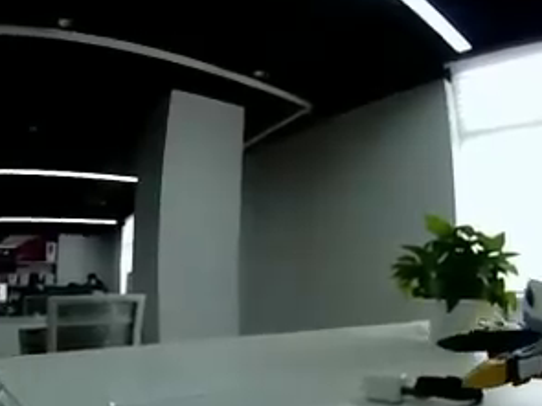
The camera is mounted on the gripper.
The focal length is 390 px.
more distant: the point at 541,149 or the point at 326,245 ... The point at 326,245
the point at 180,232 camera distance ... 3.00 meters
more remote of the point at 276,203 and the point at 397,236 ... The point at 276,203
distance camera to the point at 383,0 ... 2.33 meters
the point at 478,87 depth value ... 2.51 meters
